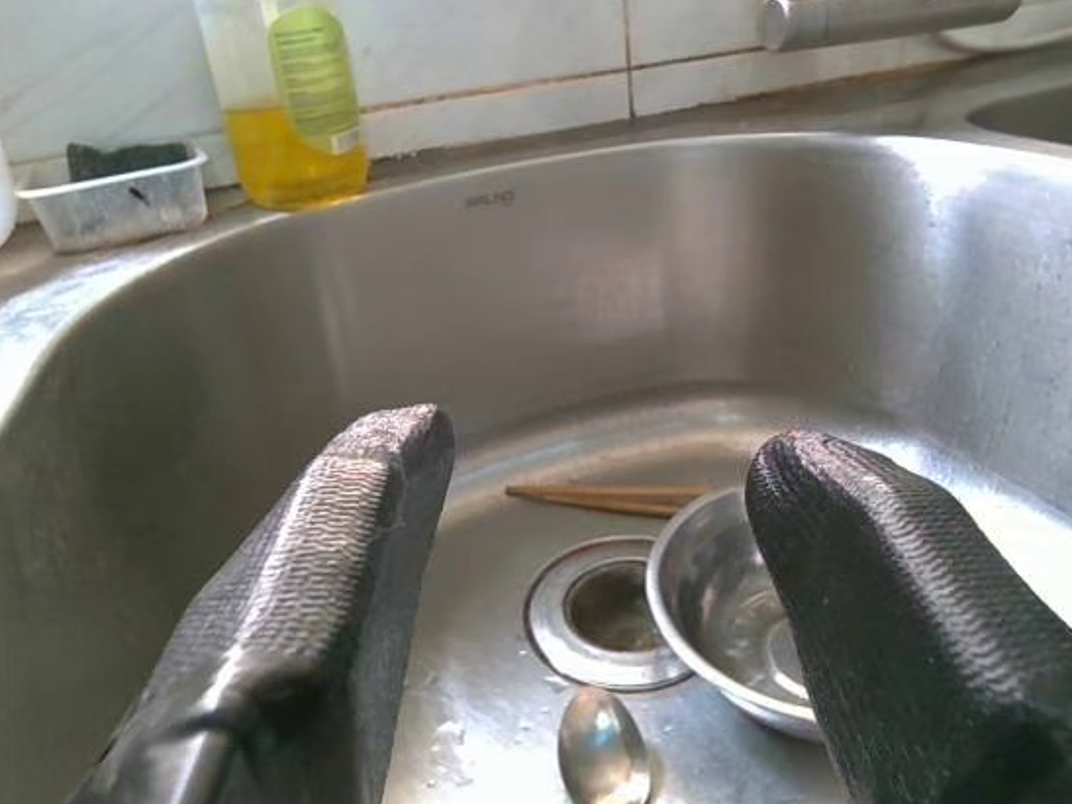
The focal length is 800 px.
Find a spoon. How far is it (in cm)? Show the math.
Location: (604, 752)
Endpoints: (563, 778), (643, 738)
Span in the image = sqrt((643 - 563)^2 + (778 - 738)^2) = 89 px
True span: about 3.6 cm
Distance = focal length * true span / span in the image = 800 * 3.6 / 89 = 32.4 cm
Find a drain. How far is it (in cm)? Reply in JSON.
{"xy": [608, 612], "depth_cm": 41.1}
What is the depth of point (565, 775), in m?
0.315
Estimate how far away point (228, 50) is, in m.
0.380
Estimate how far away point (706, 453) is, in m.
0.505
